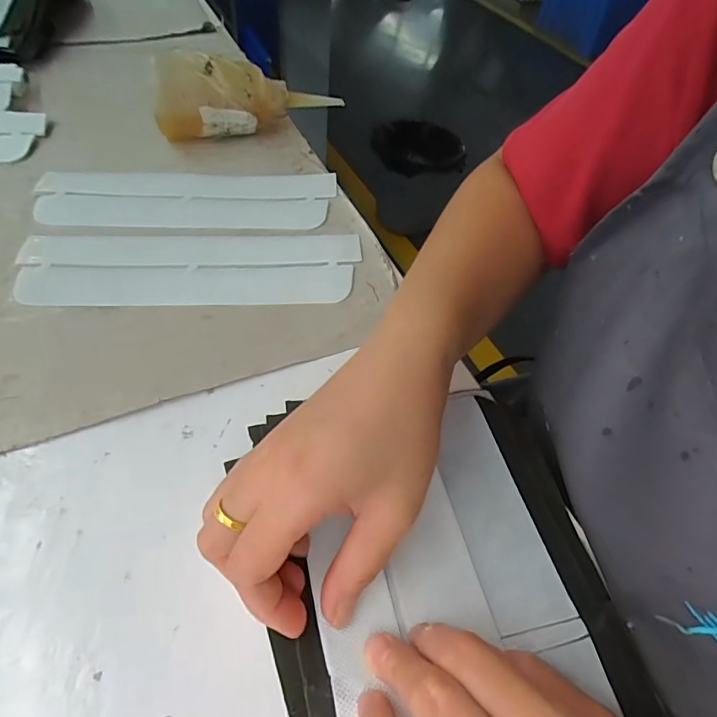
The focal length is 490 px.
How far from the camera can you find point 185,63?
15.95 inches

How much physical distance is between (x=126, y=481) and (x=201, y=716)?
0.353 feet

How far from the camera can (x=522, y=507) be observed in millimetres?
234

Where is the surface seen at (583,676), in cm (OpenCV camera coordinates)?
(8.7, 12.4, 19.0)

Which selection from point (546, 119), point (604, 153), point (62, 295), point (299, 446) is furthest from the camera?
point (62, 295)

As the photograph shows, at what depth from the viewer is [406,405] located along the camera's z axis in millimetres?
191

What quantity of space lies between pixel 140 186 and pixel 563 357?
340mm

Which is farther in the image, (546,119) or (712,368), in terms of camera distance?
(546,119)

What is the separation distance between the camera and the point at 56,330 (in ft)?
0.968

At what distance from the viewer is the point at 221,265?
34.2cm

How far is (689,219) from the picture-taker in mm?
182

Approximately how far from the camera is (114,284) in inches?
12.73

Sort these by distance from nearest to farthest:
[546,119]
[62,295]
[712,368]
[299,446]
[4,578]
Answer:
[712,368] < [299,446] < [4,578] < [546,119] < [62,295]

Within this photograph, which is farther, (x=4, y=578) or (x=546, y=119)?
(x=546, y=119)

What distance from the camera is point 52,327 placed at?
29.7cm

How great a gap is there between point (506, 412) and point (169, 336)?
202 mm

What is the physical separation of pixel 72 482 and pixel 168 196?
0.240 meters

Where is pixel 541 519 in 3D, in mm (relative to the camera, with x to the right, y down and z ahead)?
(87, 76, 232)

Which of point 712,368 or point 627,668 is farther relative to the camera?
point 627,668

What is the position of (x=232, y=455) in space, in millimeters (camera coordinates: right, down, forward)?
(-65, 50, 252)

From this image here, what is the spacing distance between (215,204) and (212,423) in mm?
201

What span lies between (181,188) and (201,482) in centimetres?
25.6

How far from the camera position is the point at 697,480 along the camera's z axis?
0.493 feet
